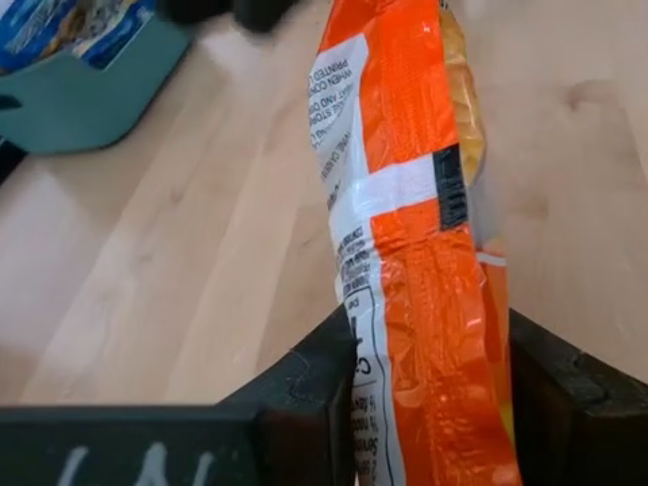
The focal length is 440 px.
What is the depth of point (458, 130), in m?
0.074
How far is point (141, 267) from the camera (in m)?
0.270
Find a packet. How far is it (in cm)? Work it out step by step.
Position in the image: (397, 134)
Opposite edges: (336, 255), (498, 232)
Size in pixels = sqrt((498 - 336)**2 + (255 - 232)**2) = 164 px
Physical size ~ 3.1 cm
Depth = focal length * physical size / size in pixels = 440 * 3.1 / 164 = 8.3 cm
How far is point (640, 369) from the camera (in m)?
0.165
